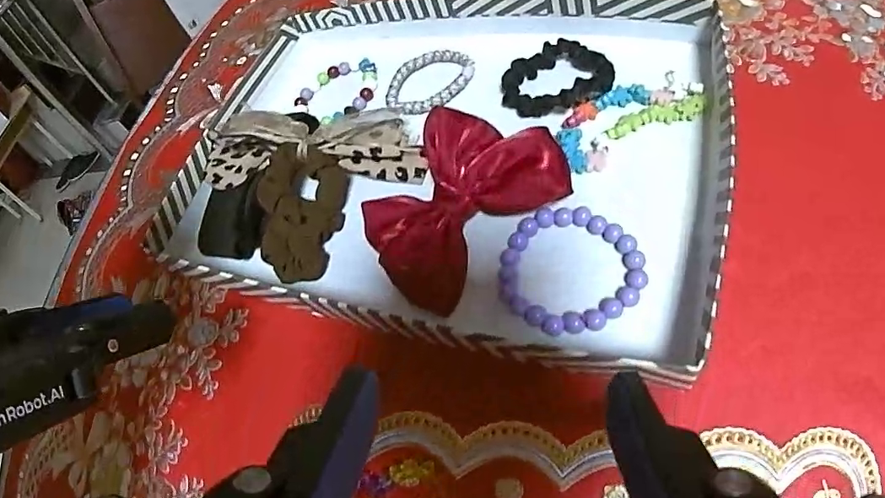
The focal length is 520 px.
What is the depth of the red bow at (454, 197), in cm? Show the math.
Actual size ~ 10.0 cm
Endpoints: (384, 269), (521, 131)
Apparent size = sqrt((521 - 384)**2 + (269 - 131)**2) = 194 px
Depth = focal length * actual size / apparent size = 520 * 10.0 / 194 = 26.8 cm
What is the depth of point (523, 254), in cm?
25.3
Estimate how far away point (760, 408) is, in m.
0.189
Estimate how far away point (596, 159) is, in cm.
27.0
